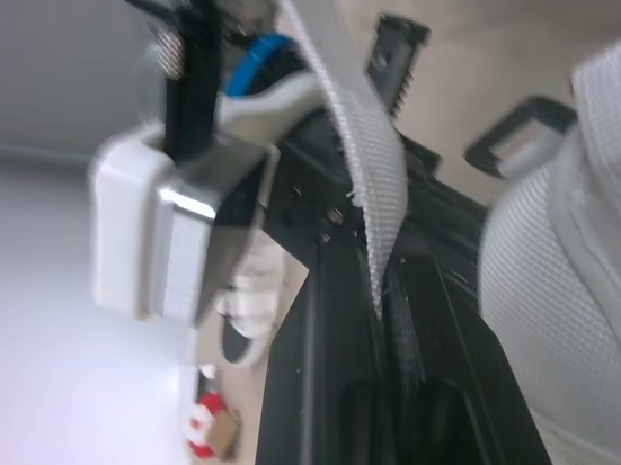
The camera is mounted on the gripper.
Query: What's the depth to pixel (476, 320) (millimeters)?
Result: 64 millimetres
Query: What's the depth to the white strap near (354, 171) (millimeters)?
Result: 74 millimetres
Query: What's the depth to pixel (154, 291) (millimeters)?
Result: 105 millimetres
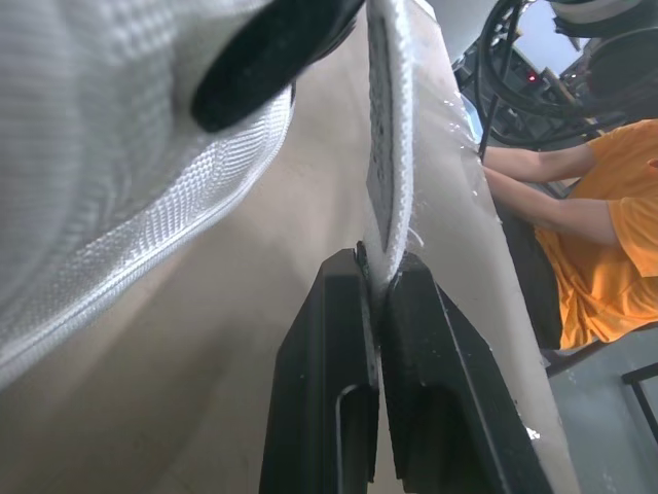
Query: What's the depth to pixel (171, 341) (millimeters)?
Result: 87 millimetres
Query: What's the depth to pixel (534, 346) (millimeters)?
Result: 184 millimetres
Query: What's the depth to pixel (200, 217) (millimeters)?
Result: 108 millimetres
